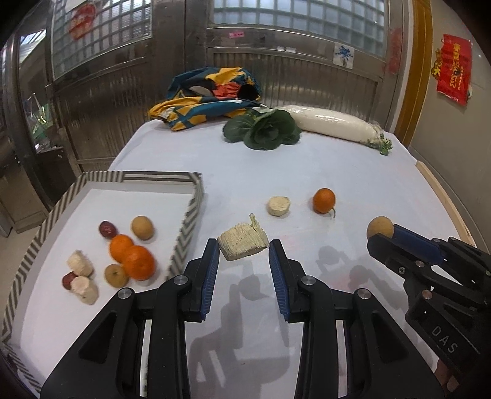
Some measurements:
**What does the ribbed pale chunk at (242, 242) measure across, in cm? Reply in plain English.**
To fit around the ribbed pale chunk at (242, 242), the fingers should spread 3 centimetres.

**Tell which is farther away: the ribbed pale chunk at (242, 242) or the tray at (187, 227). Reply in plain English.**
Of the ribbed pale chunk at (242, 242) and the tray at (187, 227), the more distant from the viewpoint is the tray.

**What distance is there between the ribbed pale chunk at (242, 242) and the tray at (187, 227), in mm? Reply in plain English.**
Measured point to point, the ribbed pale chunk at (242, 242) and the tray at (187, 227) are 93 millimetres apart.

